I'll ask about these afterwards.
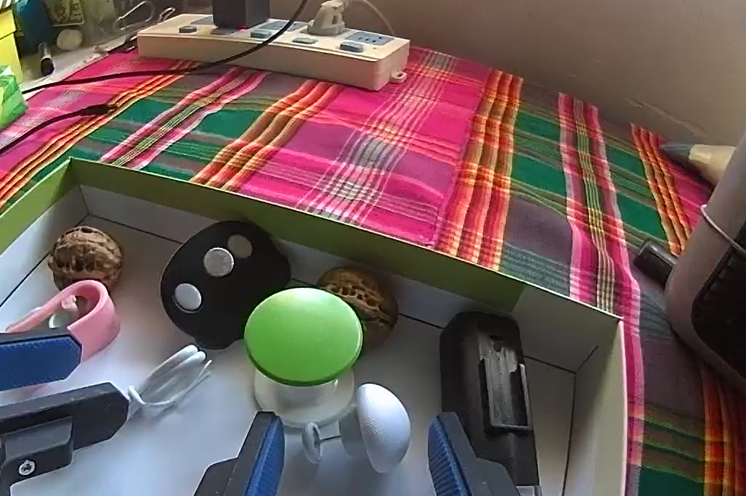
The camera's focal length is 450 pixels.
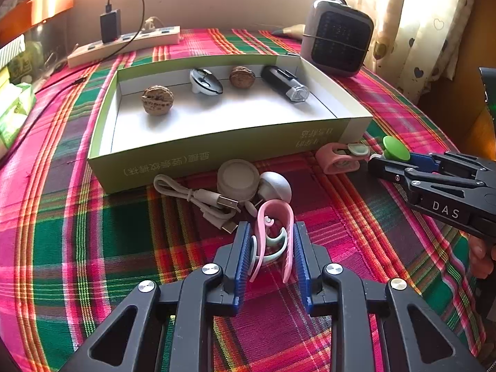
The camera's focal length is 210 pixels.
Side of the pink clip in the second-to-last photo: left.
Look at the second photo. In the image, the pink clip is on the right.
